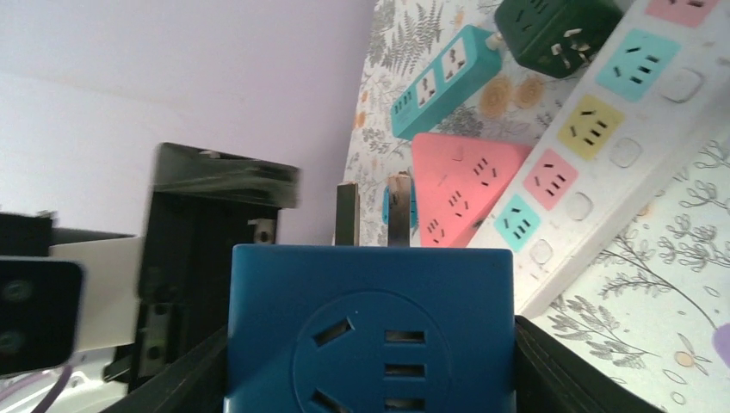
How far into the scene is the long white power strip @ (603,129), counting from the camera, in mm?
230 mm

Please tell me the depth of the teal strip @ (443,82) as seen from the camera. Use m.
0.386 m

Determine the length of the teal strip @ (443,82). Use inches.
6.0 in

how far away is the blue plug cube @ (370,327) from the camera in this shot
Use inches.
3.0 in

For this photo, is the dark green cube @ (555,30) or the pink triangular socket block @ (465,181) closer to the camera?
The dark green cube

